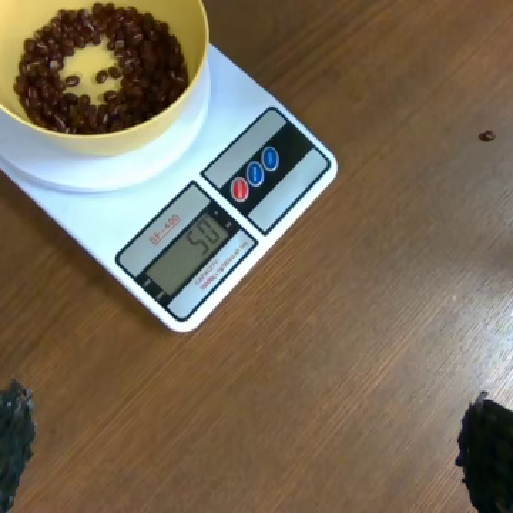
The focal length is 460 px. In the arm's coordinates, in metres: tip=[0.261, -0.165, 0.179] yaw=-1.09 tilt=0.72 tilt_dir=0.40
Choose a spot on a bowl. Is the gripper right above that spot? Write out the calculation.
Bowl: pixel (4, 22)
Spot straight below the gripper: (229, 394)
Offset right in the image ≈ -0.125 m
Offset up in the image ≈ 0.190 m
Image right, in the arm's axes = (cos(yaw), sin(yaw)) = (cos(-1.09), sin(-1.09)) = (0.462, -0.887)
Image up, in the arm's axes = (-sin(yaw), cos(yaw)) = (0.887, 0.462)
Move = offset right × image right + offset up × image up = -0.125 × (0.462, -0.887) + 0.190 × (0.887, 0.462) = (0.111, 0.199) m
New position = tip + move = (0.261, -0.165) + (0.111, 0.199) = (0.372, 0.034) m
Length of the move = √(0.111² + 0.199²) = 0.228 m
Lined up (within 0.02 m)? 0.228 ≥ 0.02, so no
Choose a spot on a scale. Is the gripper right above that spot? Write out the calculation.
Scale: pixel (201, 197)
Spot straight below the gripper: (229, 394)
Offset right in the image ≈ -0.019 m
Offset up in the image ≈ 0.116 m
Image right, in the arm's axes = (cos(yaw), sin(yaw)) = (cos(-1.09), sin(-1.09)) = (0.462, -0.887)
Image up, in the arm's axes = (-sin(yaw), cos(yaw)) = (0.887, 0.462)
Move = offset right × image right + offset up × image up = -0.019 × (0.462, -0.887) + 0.116 × (0.887, 0.462) = (0.094, 0.070) m
New position = tip + move = (0.261, -0.165) + (0.094, 0.070) = (0.355, -0.095) m
Length of the move = √(0.094² + 0.070²) = 0.117 m
Lined up (within 0.02 m)? 0.117 ≥ 0.02, so no
